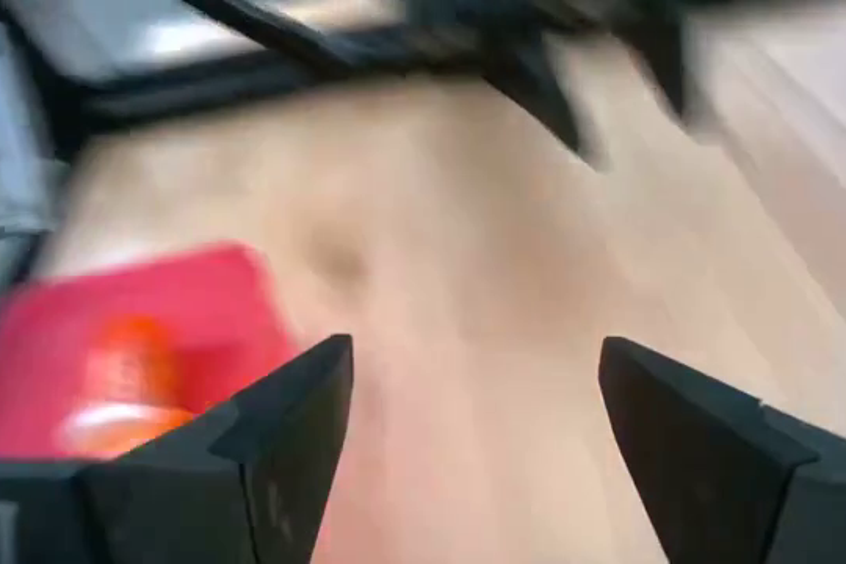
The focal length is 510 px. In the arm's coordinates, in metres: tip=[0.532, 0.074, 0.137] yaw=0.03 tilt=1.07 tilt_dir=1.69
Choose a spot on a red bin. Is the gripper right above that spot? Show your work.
Red bin: pixel (116, 361)
Spot straight below the gripper: (511, 533)
Offset right in the picture: about -0.189 m
Offset up in the picture: about 0.076 m
Picture right, in the arm's axes = (cos(yaw), sin(yaw)) = (cos(0.03), sin(0.03)) = (1.000, 0.030)
Picture up, in the arm's axes = (-sin(yaw), cos(yaw)) = (-0.030, 1.000)
Move = offset right * picture right + offset up * picture up = -0.189 * (1.000, 0.030) + 0.076 * (-0.030, 1.000) = (-0.191, 0.070) m
Target = tip + move = (0.532, 0.074) + (-0.191, 0.070) = (0.341, 0.144) m
Length of the move = sqrt((-0.191)^2 + 0.070^2) = 0.203 m
Lined up (within 0.02 m)? 0.203 >= 0.02, so no
